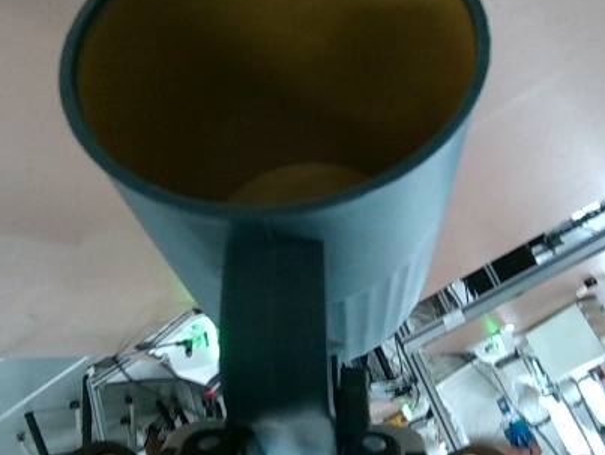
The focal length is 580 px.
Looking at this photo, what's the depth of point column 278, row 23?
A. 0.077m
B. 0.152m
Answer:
B.
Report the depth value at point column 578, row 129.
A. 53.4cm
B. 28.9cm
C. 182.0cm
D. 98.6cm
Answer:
D.
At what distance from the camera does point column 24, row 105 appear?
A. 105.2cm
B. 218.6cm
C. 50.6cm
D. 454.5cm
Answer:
C.
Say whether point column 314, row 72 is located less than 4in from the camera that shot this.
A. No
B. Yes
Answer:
A.
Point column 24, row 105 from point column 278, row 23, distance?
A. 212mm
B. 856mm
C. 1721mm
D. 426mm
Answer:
D.
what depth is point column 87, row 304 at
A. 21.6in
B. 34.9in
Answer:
B.
